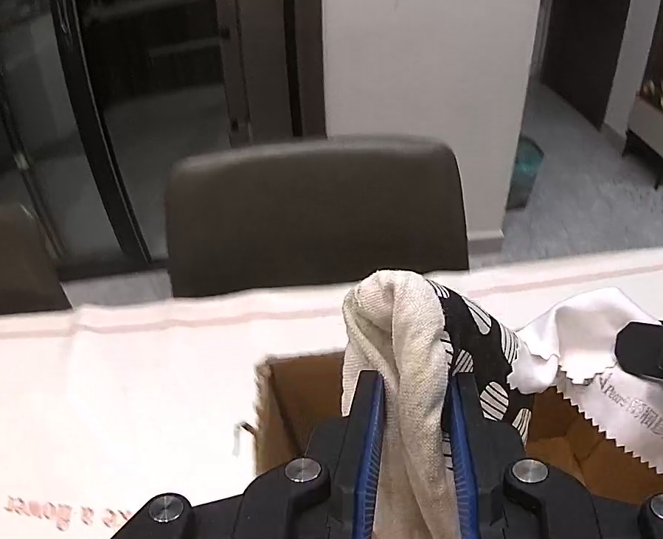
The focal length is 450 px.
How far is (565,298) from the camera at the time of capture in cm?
46.9

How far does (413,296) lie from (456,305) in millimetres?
16

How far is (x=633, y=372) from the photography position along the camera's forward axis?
0.413 feet

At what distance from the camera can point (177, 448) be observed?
37.1 cm

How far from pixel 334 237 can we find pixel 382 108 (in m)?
0.797

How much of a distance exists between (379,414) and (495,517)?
4.1 cm

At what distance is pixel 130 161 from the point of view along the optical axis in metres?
2.326

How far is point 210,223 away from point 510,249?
134.6 cm

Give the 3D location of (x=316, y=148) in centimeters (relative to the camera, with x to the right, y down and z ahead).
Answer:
(-2.0, -14.3, 53.0)

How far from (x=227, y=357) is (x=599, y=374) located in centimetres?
36.9

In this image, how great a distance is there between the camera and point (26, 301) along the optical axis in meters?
0.529

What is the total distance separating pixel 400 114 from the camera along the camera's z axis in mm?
1228

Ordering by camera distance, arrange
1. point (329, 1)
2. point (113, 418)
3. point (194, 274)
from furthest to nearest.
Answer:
point (329, 1), point (194, 274), point (113, 418)

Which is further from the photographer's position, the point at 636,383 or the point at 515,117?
the point at 515,117

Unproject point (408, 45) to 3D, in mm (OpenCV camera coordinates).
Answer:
(185, -596, 1088)

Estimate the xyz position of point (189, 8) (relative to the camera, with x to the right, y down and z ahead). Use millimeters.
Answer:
(-1033, -1722, 2592)

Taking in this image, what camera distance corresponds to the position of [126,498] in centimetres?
33.4

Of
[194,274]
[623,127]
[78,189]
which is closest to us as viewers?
[194,274]

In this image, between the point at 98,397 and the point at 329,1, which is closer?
the point at 98,397

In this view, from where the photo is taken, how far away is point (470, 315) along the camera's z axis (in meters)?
0.124

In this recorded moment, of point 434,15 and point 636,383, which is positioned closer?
point 636,383

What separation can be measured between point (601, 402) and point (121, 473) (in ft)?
1.272

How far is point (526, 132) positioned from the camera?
2.347 meters
